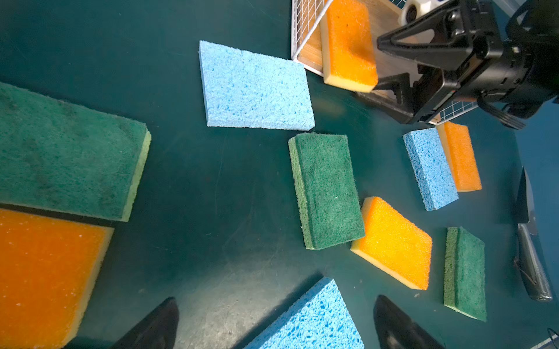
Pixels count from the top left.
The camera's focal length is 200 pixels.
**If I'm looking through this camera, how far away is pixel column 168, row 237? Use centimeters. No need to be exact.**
16cm

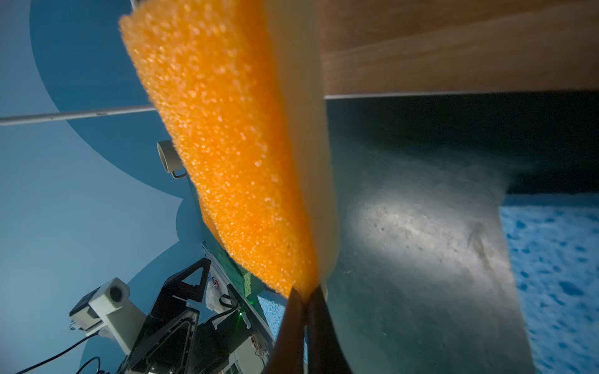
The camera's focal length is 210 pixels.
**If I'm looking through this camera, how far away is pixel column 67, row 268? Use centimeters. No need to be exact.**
52cm

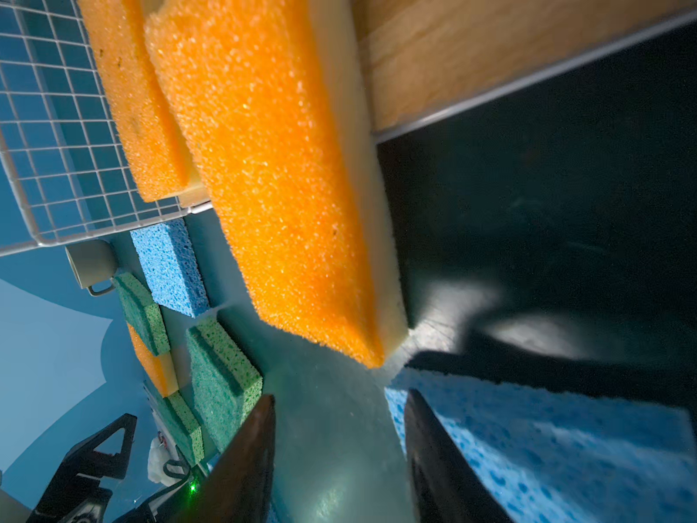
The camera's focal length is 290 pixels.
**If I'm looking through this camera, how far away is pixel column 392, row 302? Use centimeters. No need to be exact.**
10cm

